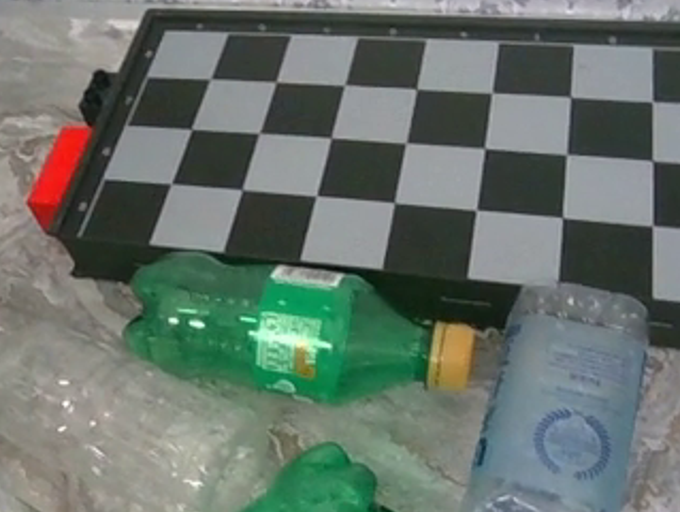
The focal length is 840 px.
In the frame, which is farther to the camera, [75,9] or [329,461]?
[75,9]

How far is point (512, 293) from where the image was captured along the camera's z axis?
1.291ft

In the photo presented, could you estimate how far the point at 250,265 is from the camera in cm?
39.9

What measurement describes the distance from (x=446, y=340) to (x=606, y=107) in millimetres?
162

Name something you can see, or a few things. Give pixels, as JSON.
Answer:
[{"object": "blue-capped clear bottle", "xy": [551, 472]}]

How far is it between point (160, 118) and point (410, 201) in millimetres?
154

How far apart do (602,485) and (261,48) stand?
311 millimetres

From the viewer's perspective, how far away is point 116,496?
0.382m

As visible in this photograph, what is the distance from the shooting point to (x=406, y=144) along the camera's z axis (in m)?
0.444

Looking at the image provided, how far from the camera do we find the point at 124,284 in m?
0.456

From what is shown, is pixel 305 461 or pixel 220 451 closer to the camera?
pixel 305 461

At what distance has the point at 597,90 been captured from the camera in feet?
1.489

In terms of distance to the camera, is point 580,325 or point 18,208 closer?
point 580,325

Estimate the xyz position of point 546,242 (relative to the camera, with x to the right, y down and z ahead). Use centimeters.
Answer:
(9.5, -0.6, 40.2)

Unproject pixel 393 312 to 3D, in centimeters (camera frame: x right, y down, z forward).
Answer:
(2.3, 2.6, 37.8)

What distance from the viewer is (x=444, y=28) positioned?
0.492 metres

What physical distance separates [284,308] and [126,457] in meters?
0.095

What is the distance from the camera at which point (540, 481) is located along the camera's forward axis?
319mm
